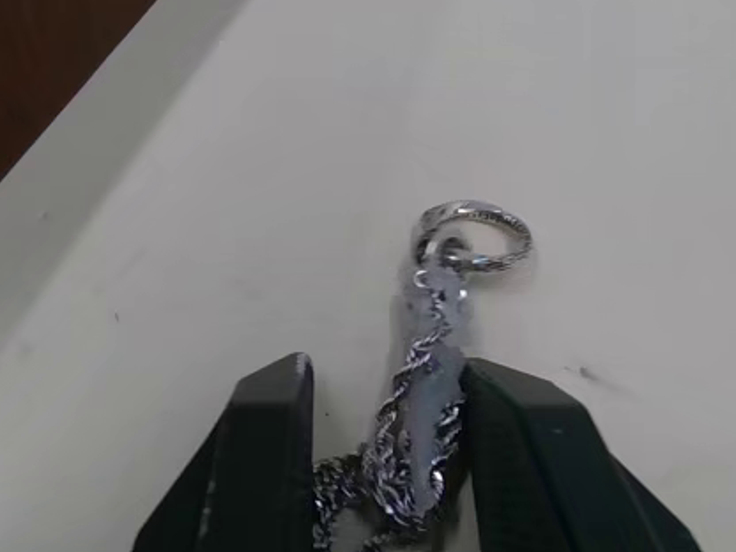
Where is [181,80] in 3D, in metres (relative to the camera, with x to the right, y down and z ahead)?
(-0.039, -0.041, 0.146)

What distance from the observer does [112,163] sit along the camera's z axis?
12.9 centimetres

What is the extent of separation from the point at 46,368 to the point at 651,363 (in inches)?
3.55

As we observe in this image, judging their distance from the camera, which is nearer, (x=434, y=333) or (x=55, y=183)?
(x=434, y=333)

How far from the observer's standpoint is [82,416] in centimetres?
9.4

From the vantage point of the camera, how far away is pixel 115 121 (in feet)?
0.449

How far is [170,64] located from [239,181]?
0.040 meters

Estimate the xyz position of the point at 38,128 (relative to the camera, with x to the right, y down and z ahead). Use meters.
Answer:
(-0.064, -0.028, 0.131)

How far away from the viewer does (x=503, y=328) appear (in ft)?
0.352

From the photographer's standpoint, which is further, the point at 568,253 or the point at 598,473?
the point at 568,253

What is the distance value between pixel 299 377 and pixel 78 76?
90mm

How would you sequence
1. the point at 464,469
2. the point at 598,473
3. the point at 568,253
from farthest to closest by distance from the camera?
the point at 568,253, the point at 464,469, the point at 598,473

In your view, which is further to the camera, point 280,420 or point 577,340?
point 577,340

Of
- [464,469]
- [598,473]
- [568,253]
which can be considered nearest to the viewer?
[598,473]

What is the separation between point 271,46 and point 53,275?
0.242ft

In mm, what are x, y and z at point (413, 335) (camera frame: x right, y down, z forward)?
(7, 9, 103)

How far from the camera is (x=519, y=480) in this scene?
73 mm

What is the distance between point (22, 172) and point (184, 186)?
0.101ft

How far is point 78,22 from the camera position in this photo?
0.451 ft

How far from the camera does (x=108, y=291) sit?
0.109 metres

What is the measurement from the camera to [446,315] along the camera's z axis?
105 millimetres

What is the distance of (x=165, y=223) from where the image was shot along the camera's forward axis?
119 millimetres

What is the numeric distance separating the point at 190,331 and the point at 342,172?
0.043m
